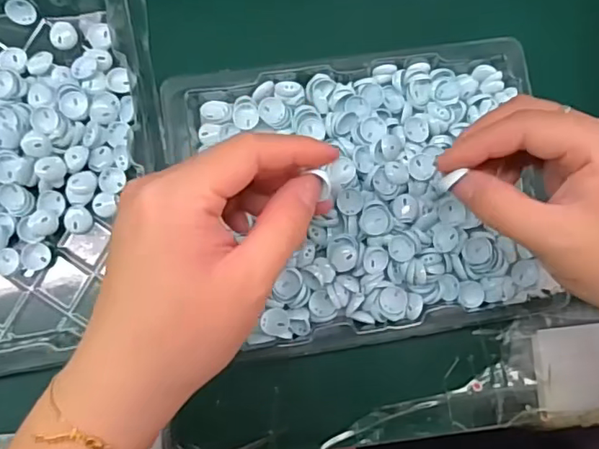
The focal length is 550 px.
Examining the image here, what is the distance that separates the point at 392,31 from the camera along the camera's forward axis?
451 millimetres

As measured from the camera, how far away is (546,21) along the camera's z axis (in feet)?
1.301

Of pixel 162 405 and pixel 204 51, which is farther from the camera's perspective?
pixel 204 51

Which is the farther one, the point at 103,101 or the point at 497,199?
the point at 103,101

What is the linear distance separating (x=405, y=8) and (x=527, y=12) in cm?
9.8

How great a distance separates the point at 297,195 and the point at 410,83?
0.138m

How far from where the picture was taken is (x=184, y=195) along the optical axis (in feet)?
0.666

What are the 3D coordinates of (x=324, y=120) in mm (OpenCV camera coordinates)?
(16, -61, 319)

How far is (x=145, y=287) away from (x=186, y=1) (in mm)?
309

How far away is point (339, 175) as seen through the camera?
1.037 feet

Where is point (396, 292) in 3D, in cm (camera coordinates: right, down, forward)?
(5.8, 3.9, 31.3)

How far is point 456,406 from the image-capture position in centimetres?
32.9

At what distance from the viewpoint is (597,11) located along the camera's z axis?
372 millimetres

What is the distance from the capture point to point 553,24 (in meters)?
0.393

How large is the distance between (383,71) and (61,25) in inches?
7.82

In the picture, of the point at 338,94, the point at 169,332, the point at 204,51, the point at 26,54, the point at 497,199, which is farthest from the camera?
the point at 204,51

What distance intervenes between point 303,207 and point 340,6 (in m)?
0.274

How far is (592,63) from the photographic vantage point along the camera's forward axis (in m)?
0.368

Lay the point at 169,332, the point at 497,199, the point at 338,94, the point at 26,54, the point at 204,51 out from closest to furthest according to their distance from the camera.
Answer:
the point at 169,332
the point at 497,199
the point at 338,94
the point at 26,54
the point at 204,51

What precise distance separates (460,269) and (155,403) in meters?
0.185

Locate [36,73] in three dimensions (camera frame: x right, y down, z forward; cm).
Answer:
(-15.0, -8.8, 34.2)

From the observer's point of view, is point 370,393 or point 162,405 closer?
point 162,405

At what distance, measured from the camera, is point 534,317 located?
33.1 centimetres
